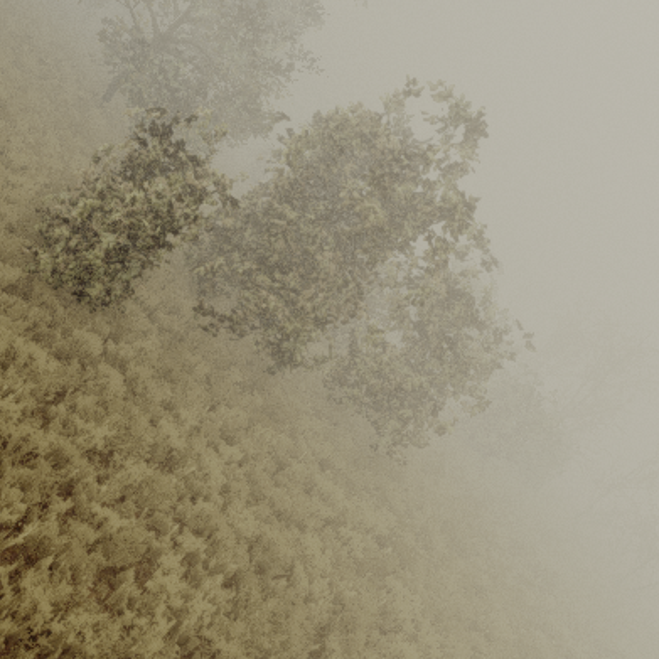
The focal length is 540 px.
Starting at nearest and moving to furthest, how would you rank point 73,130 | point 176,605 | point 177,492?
point 176,605, point 177,492, point 73,130

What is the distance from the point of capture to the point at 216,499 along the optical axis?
8820mm

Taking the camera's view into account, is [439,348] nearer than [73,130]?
Yes

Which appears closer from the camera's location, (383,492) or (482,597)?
(383,492)

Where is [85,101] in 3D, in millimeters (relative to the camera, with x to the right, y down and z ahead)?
(-9405, -8766, 18857)

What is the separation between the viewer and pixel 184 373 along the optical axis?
32.7ft

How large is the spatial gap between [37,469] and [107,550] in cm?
130

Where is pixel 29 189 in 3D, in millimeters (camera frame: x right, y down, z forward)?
(-6667, -3112, 10993)

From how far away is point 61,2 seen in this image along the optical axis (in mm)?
32614

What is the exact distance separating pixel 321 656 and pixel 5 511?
5.29 meters

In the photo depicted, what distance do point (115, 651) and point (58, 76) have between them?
1979cm

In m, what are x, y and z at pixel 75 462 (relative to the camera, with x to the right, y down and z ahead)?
(-3.22, 1.64, 6.73)

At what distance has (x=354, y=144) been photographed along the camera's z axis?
11151 mm

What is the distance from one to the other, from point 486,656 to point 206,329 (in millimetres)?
8918

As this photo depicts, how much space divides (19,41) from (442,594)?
73.0 ft

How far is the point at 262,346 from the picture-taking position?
1271 centimetres

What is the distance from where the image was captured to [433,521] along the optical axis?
1499 centimetres

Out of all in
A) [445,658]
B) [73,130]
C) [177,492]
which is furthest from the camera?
[73,130]

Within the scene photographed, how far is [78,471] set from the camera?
266 inches

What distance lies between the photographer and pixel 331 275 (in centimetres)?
1099

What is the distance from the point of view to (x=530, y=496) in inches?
1156

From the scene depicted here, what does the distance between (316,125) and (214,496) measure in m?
10.6

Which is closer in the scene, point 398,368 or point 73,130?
point 398,368
